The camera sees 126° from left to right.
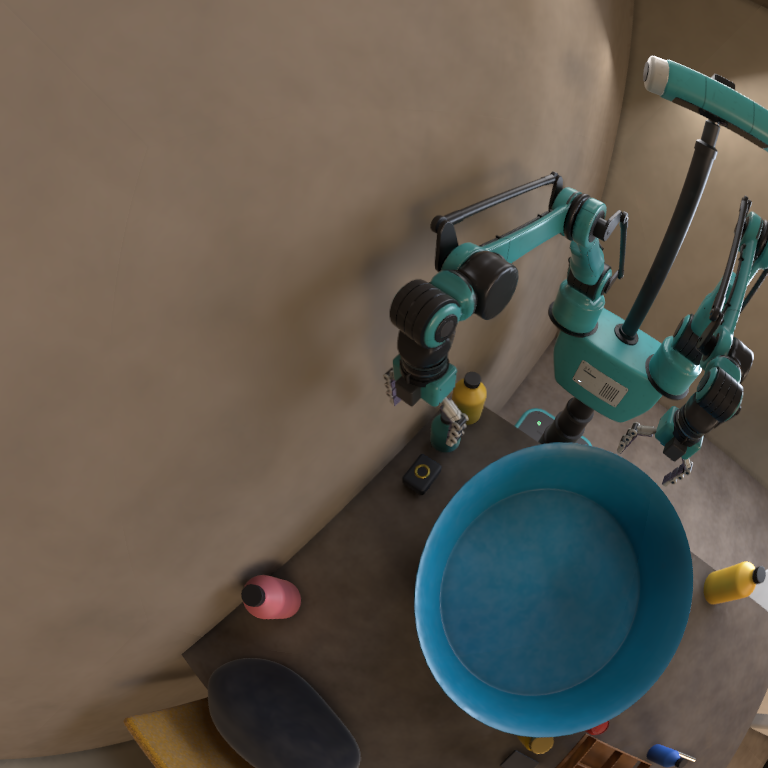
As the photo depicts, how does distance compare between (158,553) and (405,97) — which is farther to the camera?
(158,553)

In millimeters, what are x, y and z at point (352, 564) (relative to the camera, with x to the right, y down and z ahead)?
(-83, 477, 840)

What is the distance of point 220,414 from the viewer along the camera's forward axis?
1.373 ft

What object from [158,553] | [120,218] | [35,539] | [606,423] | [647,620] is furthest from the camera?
[606,423]

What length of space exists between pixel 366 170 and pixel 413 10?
236 mm

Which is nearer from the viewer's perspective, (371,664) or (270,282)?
(270,282)

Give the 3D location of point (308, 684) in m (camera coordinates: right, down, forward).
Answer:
(-0.188, 0.748, 0.632)

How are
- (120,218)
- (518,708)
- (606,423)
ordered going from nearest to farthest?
(120,218)
(518,708)
(606,423)

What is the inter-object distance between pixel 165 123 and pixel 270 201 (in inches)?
5.52

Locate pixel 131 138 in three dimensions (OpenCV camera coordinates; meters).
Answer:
(-0.197, -0.191, 0.174)

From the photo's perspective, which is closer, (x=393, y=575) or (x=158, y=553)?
(x=158, y=553)

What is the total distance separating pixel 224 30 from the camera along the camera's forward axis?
6.33 inches

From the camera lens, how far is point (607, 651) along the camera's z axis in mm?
599

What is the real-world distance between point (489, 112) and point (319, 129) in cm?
37.0

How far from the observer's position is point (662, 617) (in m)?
0.550

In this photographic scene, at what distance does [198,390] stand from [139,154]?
0.266 m

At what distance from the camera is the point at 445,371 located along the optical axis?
1.549 feet

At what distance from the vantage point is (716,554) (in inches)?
51.27

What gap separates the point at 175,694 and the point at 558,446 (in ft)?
5.347

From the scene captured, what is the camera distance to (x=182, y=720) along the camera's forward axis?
54.8 cm

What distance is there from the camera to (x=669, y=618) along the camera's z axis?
52.6 cm

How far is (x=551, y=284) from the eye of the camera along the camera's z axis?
1.454 metres

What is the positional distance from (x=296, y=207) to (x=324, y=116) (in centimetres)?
10.7
